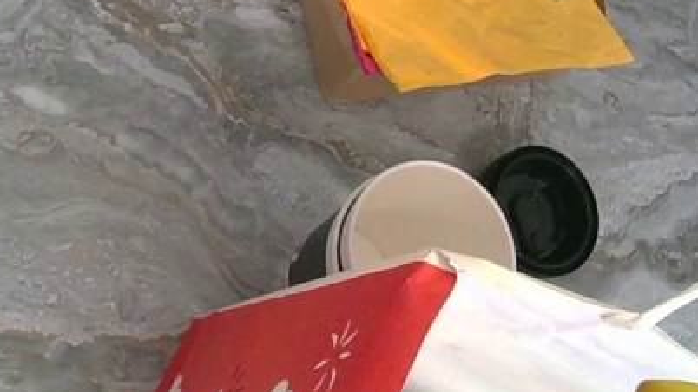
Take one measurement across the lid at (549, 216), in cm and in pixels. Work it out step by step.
Real span ≈ 9.0 cm
Opposite edges: (520, 148), (573, 271)
Apparent span = √((573 − 520)² + (271 − 148)²) = 134 px
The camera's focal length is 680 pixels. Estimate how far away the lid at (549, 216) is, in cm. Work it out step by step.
Distance from the camera = focal length × real span / apparent span = 680 × 9.0 / 134 = 45.7 cm
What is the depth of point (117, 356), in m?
0.384
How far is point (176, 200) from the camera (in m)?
0.418
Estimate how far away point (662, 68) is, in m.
0.577
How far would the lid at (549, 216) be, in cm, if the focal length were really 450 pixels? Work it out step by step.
Distance from the camera = focal length × real span / apparent span = 450 × 9.0 / 134 = 30.2 cm
